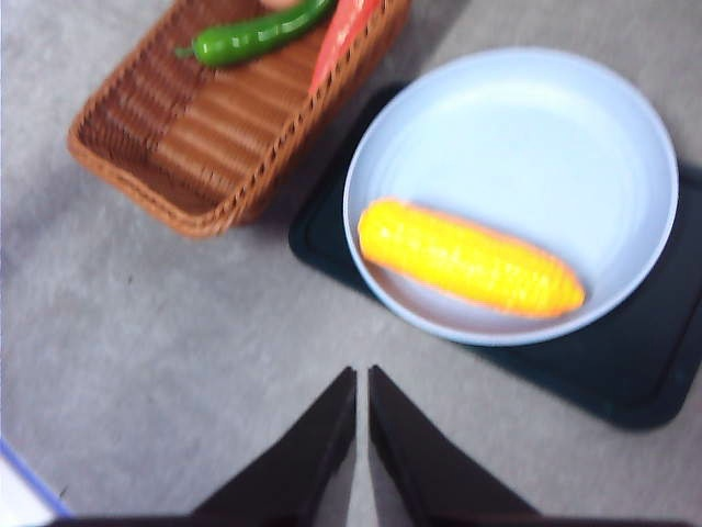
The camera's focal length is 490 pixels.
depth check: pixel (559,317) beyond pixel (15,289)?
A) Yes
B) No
B
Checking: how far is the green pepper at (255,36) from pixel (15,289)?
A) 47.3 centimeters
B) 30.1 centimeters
B
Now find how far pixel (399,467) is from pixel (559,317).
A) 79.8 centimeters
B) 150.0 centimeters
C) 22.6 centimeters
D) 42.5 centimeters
C
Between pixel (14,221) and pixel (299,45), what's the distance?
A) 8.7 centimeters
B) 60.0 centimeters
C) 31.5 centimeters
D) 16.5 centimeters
C
